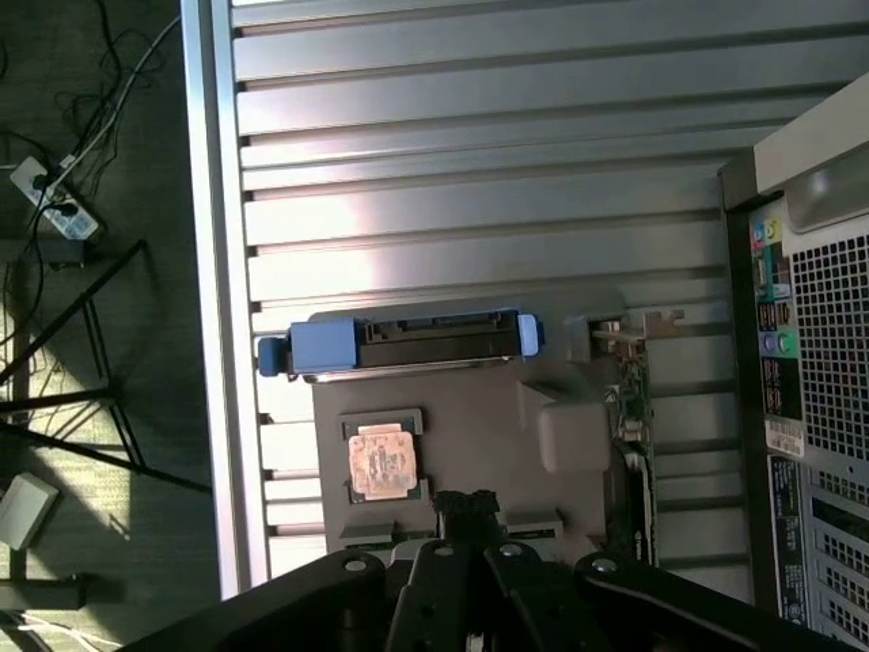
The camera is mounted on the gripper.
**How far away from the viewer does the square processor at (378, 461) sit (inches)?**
Around 13.9 inches.

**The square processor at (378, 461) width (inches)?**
Looks like 1.7 inches.

